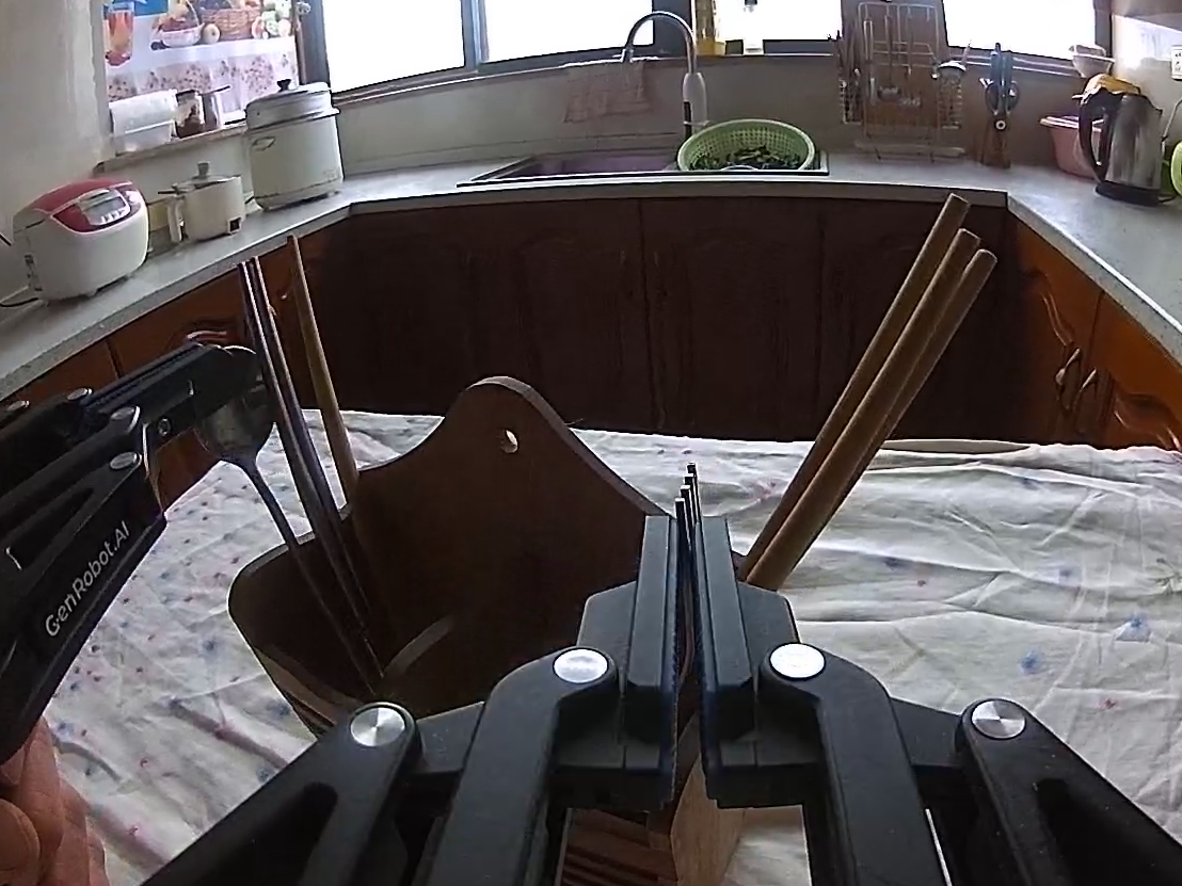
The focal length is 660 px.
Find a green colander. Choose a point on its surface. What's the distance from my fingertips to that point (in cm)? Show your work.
Where the fingertips would meet: pixel (680, 546), depth ≈ 12.9 cm
Green colander: pixel (748, 148), depth ≈ 150.6 cm
Forward = object depth - fingertip depth = 150.6 - 12.9 = 137.7 cm
Right of the fingertips ≈ 17.4 cm
Down from the fingertips ≈ -55.3 cm
Straight-line distance = sqrt(forward^2 + right^2 + down^2) = sqrt(137.7^2 + 17.4^2 + (-55.3)^2) = 149.4 cm
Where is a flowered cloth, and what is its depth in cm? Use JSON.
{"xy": [1036, 573], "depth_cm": 32.1}
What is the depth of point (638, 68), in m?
1.66
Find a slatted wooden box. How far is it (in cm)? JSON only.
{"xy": [652, 860], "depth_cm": 11.9}
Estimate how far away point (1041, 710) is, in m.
0.24
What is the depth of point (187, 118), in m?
1.36
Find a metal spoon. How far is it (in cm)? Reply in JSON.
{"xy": [241, 429], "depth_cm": 17.0}
